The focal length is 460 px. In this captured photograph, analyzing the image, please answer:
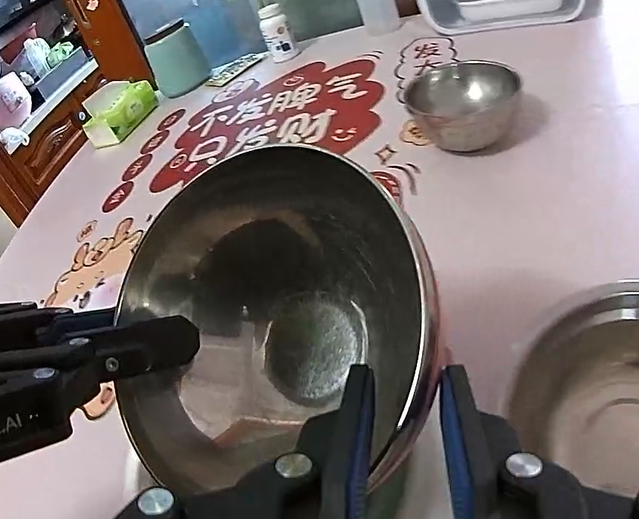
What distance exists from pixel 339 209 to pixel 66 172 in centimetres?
86.5

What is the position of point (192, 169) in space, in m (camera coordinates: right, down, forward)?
(-0.169, -0.115, 0.575)

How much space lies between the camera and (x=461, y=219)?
13.55 inches

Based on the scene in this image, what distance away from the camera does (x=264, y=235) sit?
0.565ft

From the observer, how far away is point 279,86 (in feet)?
2.190

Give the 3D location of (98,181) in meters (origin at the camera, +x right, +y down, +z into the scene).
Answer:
(-0.378, -0.128, 0.696)

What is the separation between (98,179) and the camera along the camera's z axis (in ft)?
2.300

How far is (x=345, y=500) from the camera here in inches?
2.85

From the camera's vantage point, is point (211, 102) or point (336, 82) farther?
point (211, 102)

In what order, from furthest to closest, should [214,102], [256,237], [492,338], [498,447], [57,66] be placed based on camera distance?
[57,66]
[214,102]
[492,338]
[256,237]
[498,447]

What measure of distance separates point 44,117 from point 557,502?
1931 mm

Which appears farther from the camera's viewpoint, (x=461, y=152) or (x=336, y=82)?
(x=336, y=82)

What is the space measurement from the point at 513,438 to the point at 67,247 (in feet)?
2.113

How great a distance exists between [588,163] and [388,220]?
0.981 ft

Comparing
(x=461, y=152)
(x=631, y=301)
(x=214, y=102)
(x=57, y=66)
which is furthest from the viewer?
(x=57, y=66)

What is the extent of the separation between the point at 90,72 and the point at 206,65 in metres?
1.294

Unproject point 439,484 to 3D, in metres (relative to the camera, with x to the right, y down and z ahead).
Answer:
(0.055, 0.112, 0.200)

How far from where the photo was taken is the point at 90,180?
71.7cm

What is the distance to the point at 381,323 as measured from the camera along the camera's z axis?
0.152 metres

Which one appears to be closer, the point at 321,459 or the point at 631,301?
the point at 321,459

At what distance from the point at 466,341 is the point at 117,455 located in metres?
0.279

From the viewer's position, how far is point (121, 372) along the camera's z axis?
0.464 feet

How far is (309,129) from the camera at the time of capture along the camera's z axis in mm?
532
